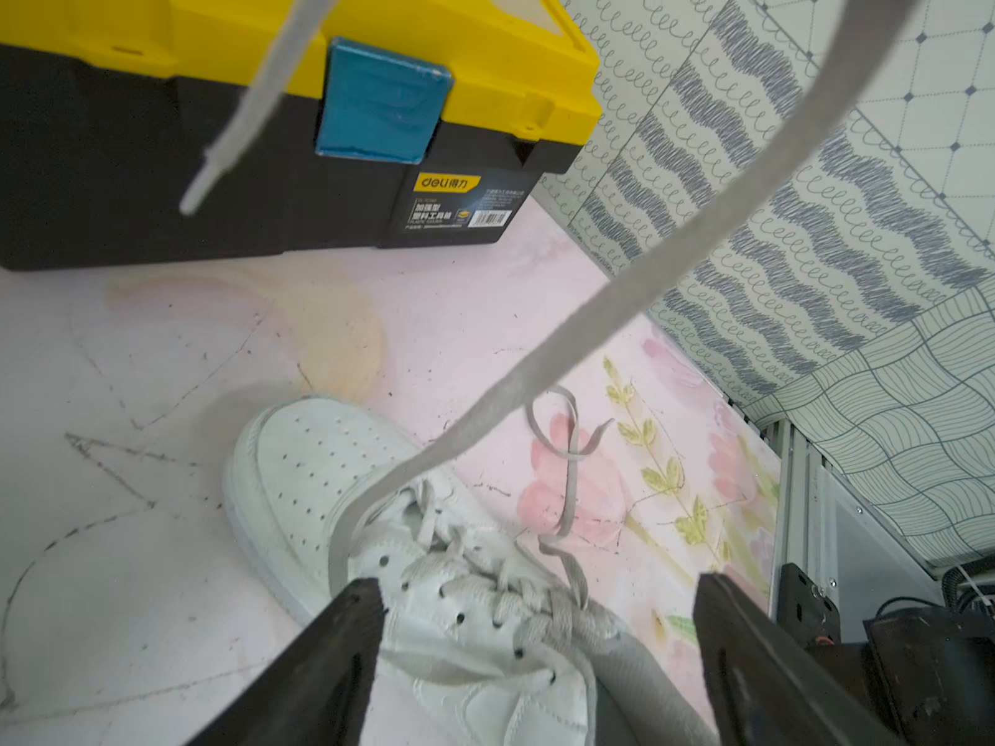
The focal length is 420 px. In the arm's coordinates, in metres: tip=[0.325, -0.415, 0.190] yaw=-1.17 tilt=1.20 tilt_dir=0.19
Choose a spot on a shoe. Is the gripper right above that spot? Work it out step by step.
Shoe: at (507, 654)
Spot straight below the gripper: (417, 653)
Gap right in the picture ≈ 0.030 m
Gap up in the picture ≈ -0.001 m
Picture right, in the arm's axes = (cos(yaw), sin(yaw)) = (cos(-1.17), sin(-1.17)) = (0.390, -0.921)
Picture up, in the arm's axes = (-sin(yaw), cos(yaw)) = (0.921, 0.390)
Move = gap right × picture right + gap up × picture up = 0.030 × (0.390, -0.921) + (-0.001) × (0.921, 0.390) = (0.011, -0.028) m
New position = tip + move = (0.325, -0.415) + (0.011, -0.028) = (0.336, -0.443) m
Distance to move = √(0.011² + (-0.028)²) = 0.030 m
Lined up (within 0.02 m)? 0.030 ≥ 0.02, so no
